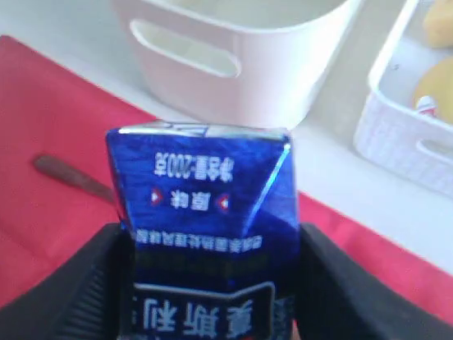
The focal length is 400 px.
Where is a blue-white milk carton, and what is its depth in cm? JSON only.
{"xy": [204, 231], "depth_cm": 9.2}
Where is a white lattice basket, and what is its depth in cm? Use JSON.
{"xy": [414, 114], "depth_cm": 24.2}
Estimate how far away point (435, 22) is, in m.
0.339
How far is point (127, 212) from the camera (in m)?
0.095
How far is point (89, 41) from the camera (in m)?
0.408
